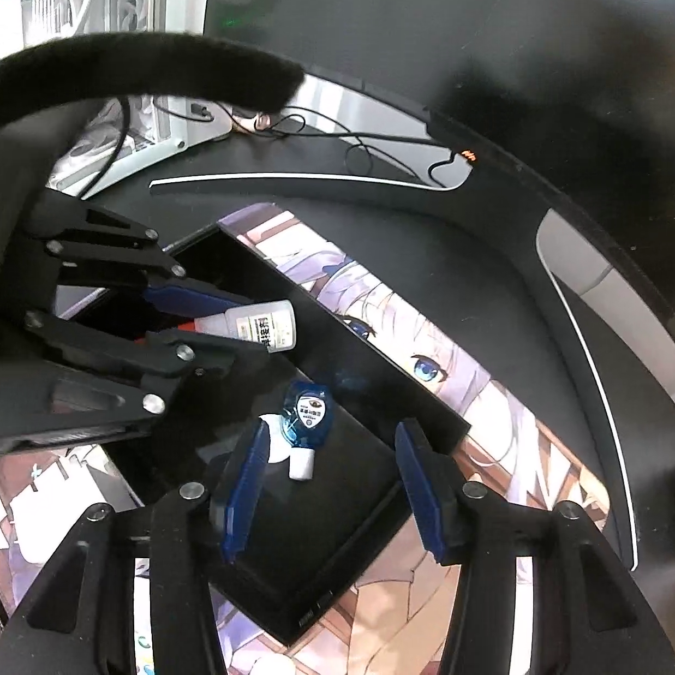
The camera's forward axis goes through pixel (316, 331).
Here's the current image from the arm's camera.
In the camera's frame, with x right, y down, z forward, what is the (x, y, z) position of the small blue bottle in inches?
(-0.6, 1.5, 7.2)
